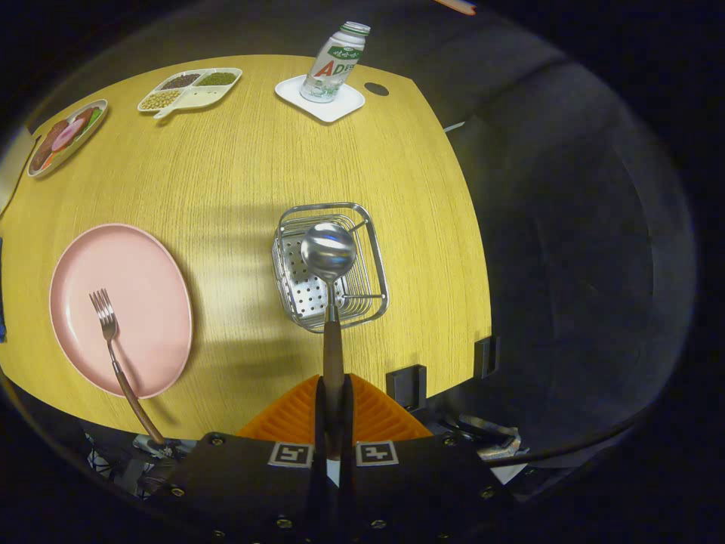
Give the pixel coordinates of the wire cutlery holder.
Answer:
(370, 261)

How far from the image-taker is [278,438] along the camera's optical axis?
6.8 cm

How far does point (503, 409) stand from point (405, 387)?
80.3 cm

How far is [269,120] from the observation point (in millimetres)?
272

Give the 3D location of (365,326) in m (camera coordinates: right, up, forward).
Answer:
(0.005, -0.078, 0.296)

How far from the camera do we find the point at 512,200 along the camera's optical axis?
50.4cm

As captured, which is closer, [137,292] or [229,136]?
[137,292]

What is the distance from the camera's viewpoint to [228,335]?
22.5 centimetres

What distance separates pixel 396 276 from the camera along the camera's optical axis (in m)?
0.32

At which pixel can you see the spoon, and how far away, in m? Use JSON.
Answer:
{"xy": [329, 257], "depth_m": 0.177}

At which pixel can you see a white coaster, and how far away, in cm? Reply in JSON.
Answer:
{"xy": [321, 102], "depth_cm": 30.4}

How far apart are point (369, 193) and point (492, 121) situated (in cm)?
48.4

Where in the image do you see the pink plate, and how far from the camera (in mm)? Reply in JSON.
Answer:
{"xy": [150, 264], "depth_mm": 182}

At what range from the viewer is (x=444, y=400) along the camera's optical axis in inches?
45.96

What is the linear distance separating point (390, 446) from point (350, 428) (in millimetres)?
24

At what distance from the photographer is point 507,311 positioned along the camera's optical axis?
61.9 cm

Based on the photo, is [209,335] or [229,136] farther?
[229,136]

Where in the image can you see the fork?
(109, 329)

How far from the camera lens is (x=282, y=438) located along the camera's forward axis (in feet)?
0.22

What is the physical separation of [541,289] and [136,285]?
0.79 m

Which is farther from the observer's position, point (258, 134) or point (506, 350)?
point (506, 350)

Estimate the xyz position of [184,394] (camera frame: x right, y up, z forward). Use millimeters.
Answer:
(-198, -161, 185)

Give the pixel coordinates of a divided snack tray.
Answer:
(189, 89)
